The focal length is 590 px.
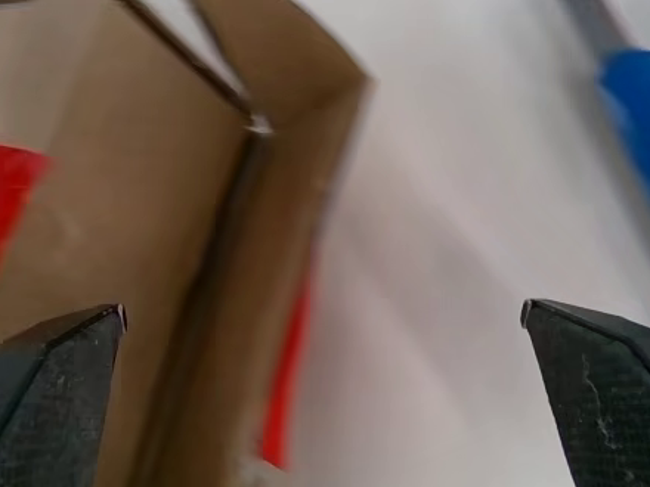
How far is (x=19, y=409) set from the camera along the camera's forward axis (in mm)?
62

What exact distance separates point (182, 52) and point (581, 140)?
0.326 ft

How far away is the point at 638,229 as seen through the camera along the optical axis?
13.4 centimetres

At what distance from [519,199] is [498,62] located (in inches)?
1.50

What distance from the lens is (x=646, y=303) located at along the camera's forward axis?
0.129m

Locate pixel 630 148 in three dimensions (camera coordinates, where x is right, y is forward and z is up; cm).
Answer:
(7.1, 13.9, 2.2)

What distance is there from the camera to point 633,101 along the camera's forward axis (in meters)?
0.140

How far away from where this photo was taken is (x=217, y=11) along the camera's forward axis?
137 mm

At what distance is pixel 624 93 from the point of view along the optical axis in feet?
0.463

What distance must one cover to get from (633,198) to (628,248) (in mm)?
12

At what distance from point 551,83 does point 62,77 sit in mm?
115

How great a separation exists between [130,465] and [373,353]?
6.4 centimetres

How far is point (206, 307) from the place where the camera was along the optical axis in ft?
0.472

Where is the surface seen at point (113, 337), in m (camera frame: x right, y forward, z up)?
(-0.035, 0.093, -0.015)

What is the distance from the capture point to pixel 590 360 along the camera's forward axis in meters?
0.081

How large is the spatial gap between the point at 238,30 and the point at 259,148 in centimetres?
3.2

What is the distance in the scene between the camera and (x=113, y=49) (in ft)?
0.422

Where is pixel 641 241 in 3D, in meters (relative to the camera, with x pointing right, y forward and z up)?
(0.071, 0.133, 0.000)
